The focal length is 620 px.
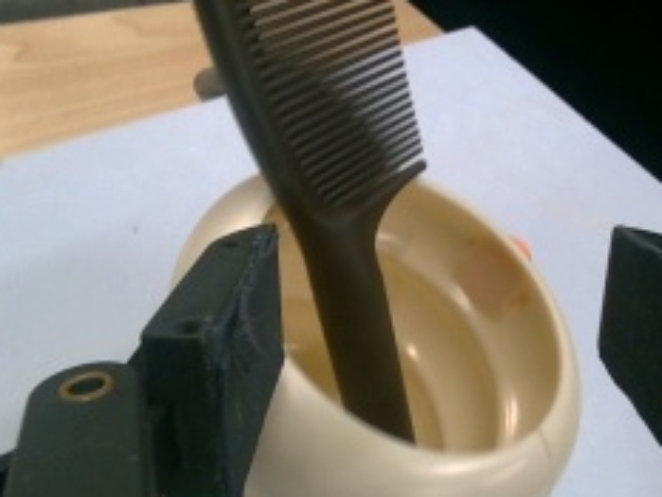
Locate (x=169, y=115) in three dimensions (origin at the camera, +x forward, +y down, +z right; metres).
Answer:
(0.302, -0.063, -0.076)

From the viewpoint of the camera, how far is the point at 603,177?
0.43m

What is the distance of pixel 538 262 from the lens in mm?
336

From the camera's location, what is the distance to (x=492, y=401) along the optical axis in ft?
0.56

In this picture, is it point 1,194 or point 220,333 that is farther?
point 1,194

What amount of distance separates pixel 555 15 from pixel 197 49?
84.6 cm

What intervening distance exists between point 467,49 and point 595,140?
0.400 feet

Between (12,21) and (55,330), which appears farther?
(12,21)

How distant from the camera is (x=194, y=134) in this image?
0.30 metres

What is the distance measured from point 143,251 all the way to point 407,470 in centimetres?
16.3

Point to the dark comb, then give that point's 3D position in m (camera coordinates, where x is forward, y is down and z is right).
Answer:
[328, 137], at (0.124, -0.022, 0.000)

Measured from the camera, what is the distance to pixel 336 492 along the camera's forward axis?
11.5 centimetres

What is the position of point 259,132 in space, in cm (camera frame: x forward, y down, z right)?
(11.2, -2.1, -1.2)

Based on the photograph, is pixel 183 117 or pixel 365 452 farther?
pixel 183 117

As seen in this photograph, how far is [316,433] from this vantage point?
114 mm

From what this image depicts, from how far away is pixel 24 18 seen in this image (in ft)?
4.47

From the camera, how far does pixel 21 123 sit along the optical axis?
11.56 inches

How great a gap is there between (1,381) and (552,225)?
29.6 cm
